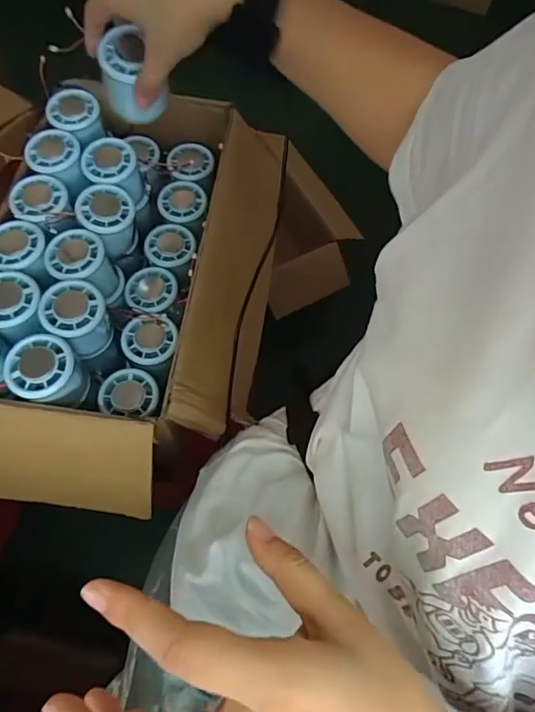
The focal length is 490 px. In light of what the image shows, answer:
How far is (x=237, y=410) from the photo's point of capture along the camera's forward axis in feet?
1.588

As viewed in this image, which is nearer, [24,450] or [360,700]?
[360,700]

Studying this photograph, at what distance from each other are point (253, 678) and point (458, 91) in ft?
0.954

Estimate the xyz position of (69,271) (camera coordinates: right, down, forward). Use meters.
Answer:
(-0.190, -0.082, 0.455)

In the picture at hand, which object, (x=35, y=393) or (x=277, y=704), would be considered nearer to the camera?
(x=277, y=704)

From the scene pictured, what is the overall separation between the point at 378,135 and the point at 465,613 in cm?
32.5

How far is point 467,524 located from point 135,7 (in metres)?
0.385

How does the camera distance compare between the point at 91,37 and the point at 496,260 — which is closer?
the point at 496,260

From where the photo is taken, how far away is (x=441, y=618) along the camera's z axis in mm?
237

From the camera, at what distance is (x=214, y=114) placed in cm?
56.5

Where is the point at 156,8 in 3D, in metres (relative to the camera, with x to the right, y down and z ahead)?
(-0.079, -0.246, 0.329)

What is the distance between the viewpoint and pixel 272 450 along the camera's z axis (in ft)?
1.295

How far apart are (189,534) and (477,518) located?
0.275 meters

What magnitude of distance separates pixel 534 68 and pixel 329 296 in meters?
0.907

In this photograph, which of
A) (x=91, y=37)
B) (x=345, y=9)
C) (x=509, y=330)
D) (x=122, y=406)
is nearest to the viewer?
(x=509, y=330)

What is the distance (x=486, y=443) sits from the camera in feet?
0.617

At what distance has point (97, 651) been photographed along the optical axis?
2.725 feet

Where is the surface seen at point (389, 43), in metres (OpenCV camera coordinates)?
(0.086, -0.222, 0.337)

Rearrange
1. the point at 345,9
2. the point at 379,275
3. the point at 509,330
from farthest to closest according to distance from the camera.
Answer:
the point at 345,9
the point at 379,275
the point at 509,330

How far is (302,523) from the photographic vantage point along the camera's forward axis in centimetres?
36.4

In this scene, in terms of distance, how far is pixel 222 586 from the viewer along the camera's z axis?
0.374 metres

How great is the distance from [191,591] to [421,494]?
9.12 inches

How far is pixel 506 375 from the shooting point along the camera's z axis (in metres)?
0.179
